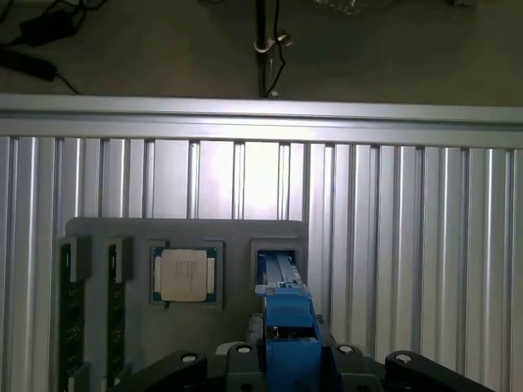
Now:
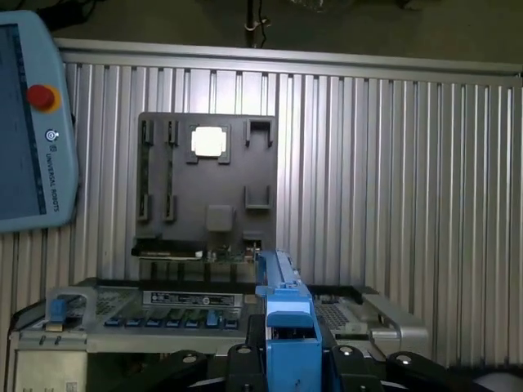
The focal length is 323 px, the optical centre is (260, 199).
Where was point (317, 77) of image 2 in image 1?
[376, 145]
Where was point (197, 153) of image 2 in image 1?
[164, 298]
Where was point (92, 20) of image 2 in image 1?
[83, 33]
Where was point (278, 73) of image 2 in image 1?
[307, 142]
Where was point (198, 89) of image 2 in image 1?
[169, 174]
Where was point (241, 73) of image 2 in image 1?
[240, 142]
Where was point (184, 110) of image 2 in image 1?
[145, 212]
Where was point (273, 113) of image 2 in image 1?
[299, 214]
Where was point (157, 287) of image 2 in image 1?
out of view
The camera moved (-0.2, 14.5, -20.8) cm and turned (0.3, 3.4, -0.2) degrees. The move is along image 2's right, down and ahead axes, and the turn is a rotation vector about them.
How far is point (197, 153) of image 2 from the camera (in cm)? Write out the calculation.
In image 1: (164, 298)
Lens distortion: small
Without the rotation = (164, 298) rotated by (-0.3, -3.4, 0.2) degrees = (142, 301)
Shift in y = 301 - 153 = 148 px
Pixels from centre = 301 - 199 = 102 px
Depth = (focal length × move down - pixels from centre × move ahead) / shift = (323 × 14.5 - 102 × (-20.8)) / 148 = (4683.5 - (-2121.6)) / 148 = 6805.1 / 148 = 46.0 cm
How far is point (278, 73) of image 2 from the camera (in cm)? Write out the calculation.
In image 1: (307, 142)
Lens distortion: small
Without the rotation = (307, 142) rotated by (-0.3, -3.4, 0.2) degrees = (288, 144)
Shift in y = 144 - 73 = 71 px
Pixels from centre = 144 - 199 = -55 px
Depth = (focal length × move down - pixels from centre × move ahead) / shift = (323 × 14.5 - (-55) × (-20.8)) / 71 = (4683.5 - 1144) / 71 = 3539.5 / 71 = 49.9 cm
